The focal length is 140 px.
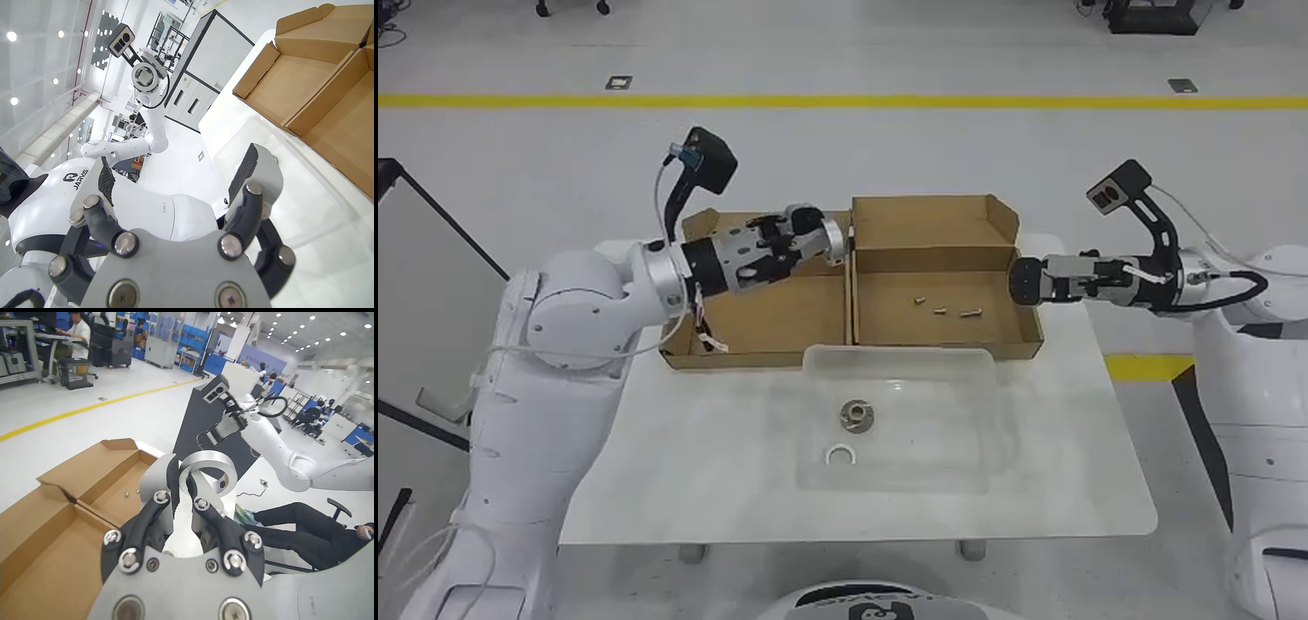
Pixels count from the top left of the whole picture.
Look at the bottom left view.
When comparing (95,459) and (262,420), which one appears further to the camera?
(95,459)

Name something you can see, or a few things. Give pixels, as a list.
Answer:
- silver metal split ring (206, 456)

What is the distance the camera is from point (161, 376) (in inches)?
185.47

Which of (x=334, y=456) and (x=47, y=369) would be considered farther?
(x=334, y=456)

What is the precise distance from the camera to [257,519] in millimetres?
1355

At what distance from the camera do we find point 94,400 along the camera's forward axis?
2332 mm

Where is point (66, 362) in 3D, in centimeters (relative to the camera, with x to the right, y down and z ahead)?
(-191.2, -175.5, 212.9)

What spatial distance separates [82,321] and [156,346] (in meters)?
3.562

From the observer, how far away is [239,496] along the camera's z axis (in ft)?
5.569

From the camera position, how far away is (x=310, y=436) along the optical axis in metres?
4.768

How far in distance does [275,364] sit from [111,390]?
6737 millimetres

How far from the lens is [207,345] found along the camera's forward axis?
17.550 feet

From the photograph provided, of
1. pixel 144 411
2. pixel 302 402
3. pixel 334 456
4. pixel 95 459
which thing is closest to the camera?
pixel 95 459

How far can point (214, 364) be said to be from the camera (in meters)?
5.963

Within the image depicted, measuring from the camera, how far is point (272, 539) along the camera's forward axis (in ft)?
3.283

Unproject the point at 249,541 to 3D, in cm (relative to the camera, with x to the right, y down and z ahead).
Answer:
(3.6, 3.9, 7.3)

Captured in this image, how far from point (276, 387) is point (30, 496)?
7.430 m

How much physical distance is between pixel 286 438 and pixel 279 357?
482.8 centimetres
